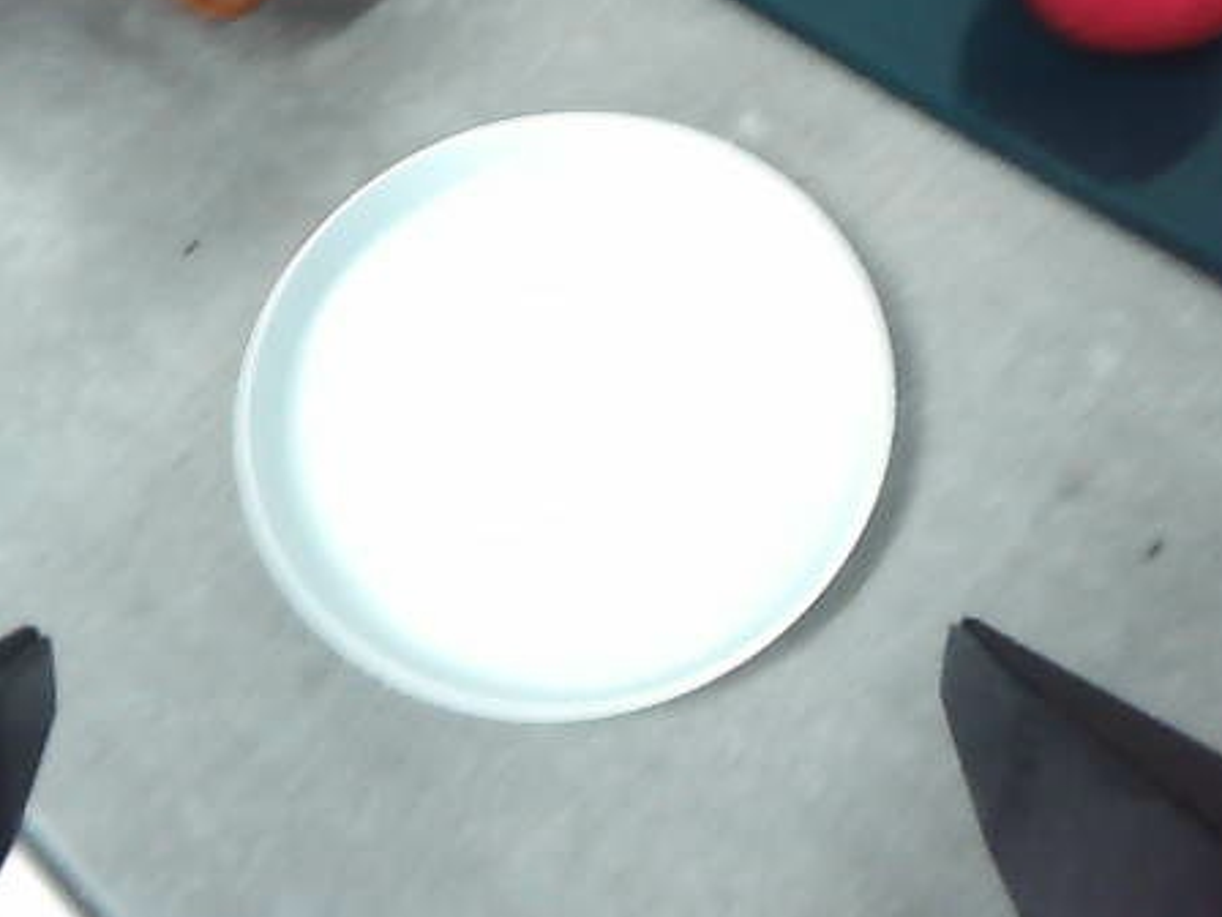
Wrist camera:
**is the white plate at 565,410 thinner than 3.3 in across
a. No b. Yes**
a

